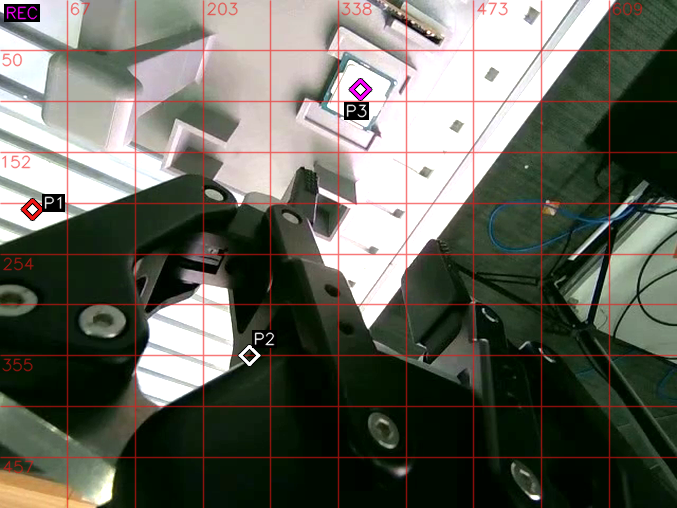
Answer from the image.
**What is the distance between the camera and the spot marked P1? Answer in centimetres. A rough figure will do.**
33 centimeters

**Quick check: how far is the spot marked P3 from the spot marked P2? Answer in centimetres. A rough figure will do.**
22 centimeters

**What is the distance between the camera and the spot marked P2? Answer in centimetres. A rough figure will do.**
10 centimeters

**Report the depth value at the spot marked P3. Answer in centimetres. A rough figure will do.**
27 centimeters

